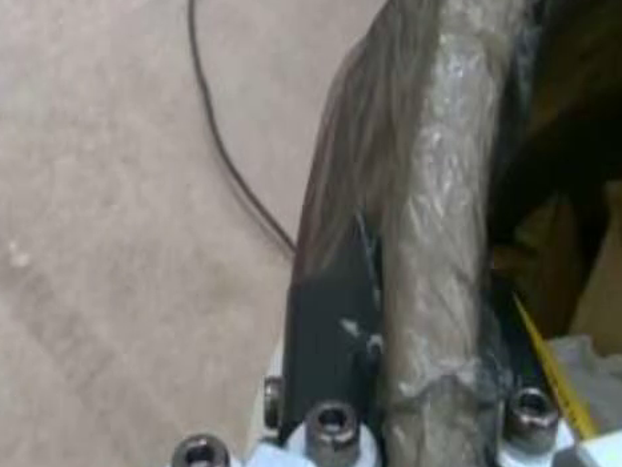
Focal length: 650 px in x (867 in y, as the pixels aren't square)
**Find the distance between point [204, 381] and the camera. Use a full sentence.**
From the lens, point [204, 381] is about 55.7cm away.

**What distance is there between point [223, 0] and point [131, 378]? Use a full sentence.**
The actual distance between point [223, 0] and point [131, 378] is close to 45.4cm.

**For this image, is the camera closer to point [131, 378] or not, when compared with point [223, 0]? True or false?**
True.

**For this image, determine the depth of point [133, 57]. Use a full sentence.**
From where the picture was taken, point [133, 57] is about 79.6cm away.

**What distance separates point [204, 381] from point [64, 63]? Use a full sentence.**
The distance from point [204, 381] to point [64, 63] is 39.6cm.

